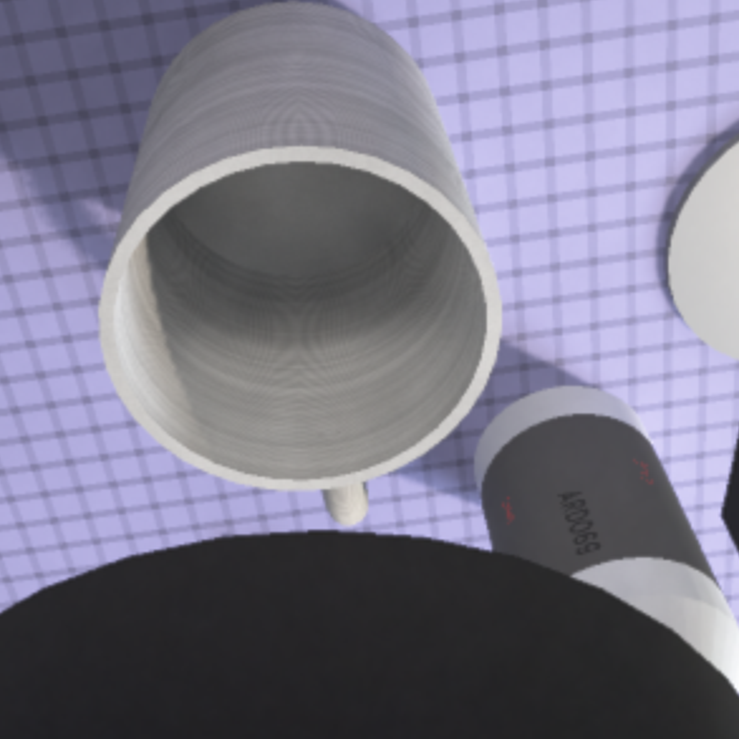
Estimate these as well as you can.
[request] Give an estimate of the distance between the mug seen at (298, 263) and the bottle seen at (601, 513). Report lengths in millimeters. Just the number.
[reply] 108
[request] Which one is more distant from the lens: the point at (475, 508) or the mug seen at (298, 263)?
[reply] point at (475, 508)
[request] Which is at less depth: the bottle seen at (601, 513) or the point at (679, 414)?
[reply] bottle seen at (601, 513)
